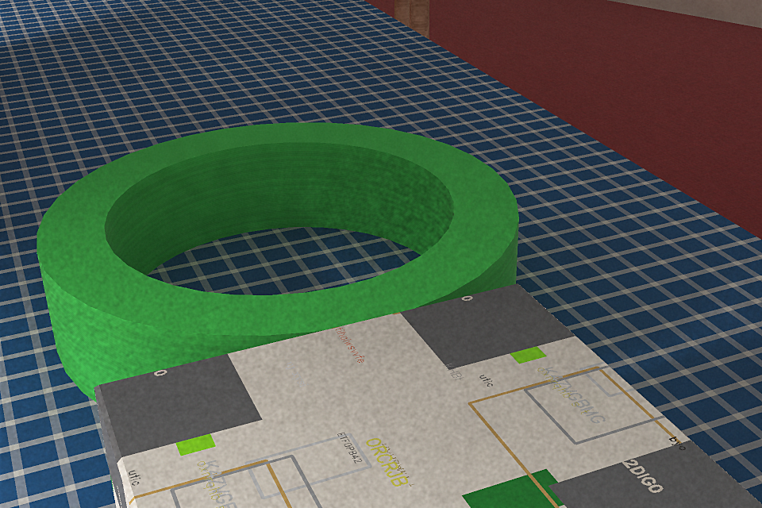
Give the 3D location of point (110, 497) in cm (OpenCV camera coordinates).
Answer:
(-4.7, 4.3, 17.9)

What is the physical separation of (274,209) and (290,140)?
0.02m

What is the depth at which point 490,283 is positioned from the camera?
20.2 centimetres

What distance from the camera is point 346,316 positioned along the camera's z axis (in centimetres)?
18.4

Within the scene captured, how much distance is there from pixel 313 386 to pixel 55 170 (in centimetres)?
17.7

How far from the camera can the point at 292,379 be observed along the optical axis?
162 millimetres

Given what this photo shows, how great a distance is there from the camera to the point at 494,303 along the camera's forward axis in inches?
7.11

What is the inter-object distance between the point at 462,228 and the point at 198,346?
0.206 feet

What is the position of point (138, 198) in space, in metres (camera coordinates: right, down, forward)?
(-0.057, -0.013, 0.240)

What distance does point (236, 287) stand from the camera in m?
0.24

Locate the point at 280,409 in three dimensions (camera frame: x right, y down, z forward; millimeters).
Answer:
(-15, 23, 155)

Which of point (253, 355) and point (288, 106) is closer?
point (253, 355)

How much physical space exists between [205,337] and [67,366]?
0.150 ft

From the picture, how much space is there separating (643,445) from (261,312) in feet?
0.24

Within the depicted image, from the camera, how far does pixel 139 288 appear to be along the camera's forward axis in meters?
0.20

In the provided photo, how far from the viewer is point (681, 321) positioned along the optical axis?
0.23 m

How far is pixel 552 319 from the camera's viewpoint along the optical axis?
176 millimetres

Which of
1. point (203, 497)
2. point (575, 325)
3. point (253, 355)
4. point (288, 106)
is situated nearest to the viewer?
point (203, 497)

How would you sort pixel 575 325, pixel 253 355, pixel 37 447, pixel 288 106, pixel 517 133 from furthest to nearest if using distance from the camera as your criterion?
pixel 288 106 > pixel 517 133 > pixel 575 325 > pixel 37 447 > pixel 253 355

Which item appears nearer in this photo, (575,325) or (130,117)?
(575,325)

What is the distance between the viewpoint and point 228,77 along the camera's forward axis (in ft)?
1.25
